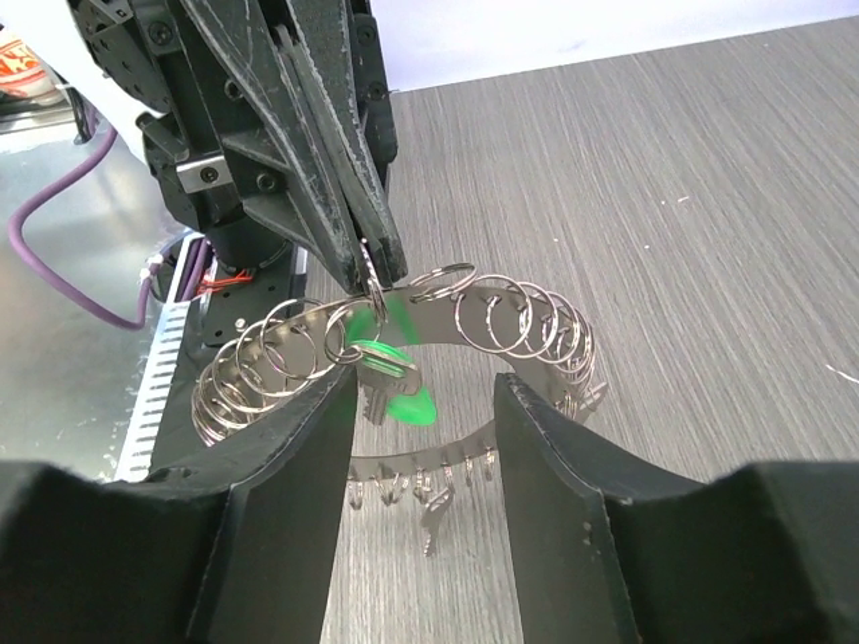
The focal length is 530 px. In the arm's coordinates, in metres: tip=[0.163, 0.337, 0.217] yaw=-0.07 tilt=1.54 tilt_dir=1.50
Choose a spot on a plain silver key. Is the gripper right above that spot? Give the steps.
Plain silver key: at (436, 506)
Where the gripper would land: (464, 561)
Gap right in the image ~ -0.015 m
Gap up in the image ~ 0.030 m
Image right, in the arm's axes = (cos(yaw), sin(yaw)) = (cos(-0.07), sin(-0.07)) = (0.998, -0.070)
Image up, in the arm's axes = (-sin(yaw), cos(yaw)) = (0.070, 0.998)
Move = gap right * image right + gap up * image up = -0.015 * (0.998, -0.070) + 0.030 * (0.070, 0.998) = (-0.013, 0.031) m
Goal = tip + move = (0.163, 0.337) + (-0.013, 0.031) = (0.150, 0.368) m
Distance to move = sqrt((-0.013)**2 + 0.031**2) = 0.034 m
Lined up (within 0.02 m)? 0.034 >= 0.02, so no
